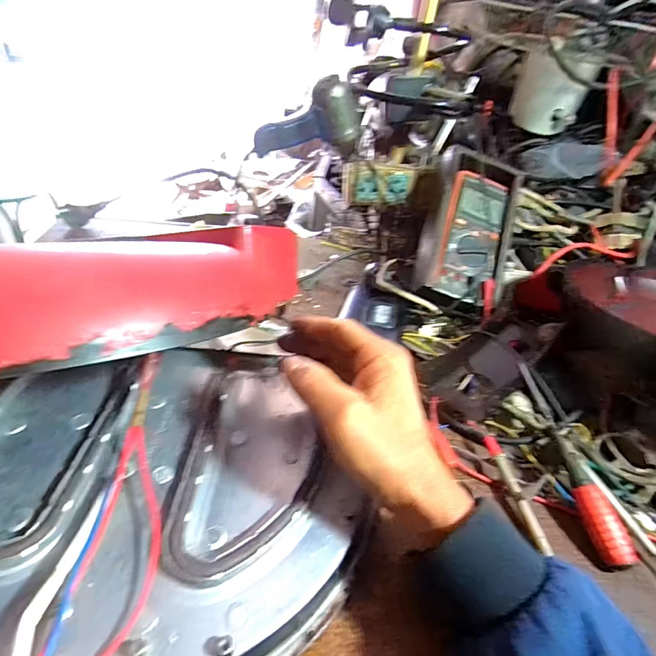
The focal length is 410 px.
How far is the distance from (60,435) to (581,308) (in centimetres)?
46.1

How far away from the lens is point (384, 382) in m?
0.250

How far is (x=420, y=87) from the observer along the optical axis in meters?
0.568

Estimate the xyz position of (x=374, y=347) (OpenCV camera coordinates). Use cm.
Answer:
(2.9, 1.3, 26.3)

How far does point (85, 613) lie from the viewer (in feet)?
0.694

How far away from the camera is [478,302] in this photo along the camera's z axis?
1.709 ft

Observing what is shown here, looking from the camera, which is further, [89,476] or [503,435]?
[503,435]

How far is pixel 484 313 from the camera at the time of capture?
0.515 meters

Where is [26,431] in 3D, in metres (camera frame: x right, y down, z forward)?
(-0.210, 0.072, 0.288)

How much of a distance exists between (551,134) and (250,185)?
162.8cm

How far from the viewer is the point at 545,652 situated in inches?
7.47

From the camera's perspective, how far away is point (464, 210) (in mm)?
559

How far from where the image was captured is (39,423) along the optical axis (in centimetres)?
29.6

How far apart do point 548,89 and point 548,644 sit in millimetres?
897

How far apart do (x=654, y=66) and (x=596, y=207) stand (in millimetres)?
198

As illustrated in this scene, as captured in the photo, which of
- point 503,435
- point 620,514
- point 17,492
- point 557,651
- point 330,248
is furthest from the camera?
point 330,248

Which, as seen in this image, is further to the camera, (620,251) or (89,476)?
(620,251)

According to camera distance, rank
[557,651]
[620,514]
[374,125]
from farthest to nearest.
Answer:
[374,125] → [620,514] → [557,651]

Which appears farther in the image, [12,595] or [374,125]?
[374,125]

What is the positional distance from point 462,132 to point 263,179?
60.15 inches

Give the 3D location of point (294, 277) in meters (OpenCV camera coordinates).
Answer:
(-0.034, -0.050, 0.416)

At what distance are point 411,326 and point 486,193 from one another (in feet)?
0.724

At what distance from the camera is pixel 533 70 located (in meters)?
0.793
